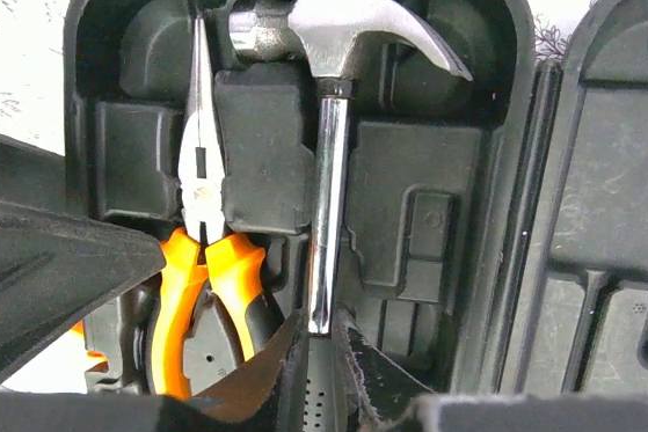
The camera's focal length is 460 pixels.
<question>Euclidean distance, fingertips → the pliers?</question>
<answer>0.038 m</answer>
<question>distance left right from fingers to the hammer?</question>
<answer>0.001 m right</answer>
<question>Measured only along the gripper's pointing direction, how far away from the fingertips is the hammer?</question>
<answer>0.050 m</answer>
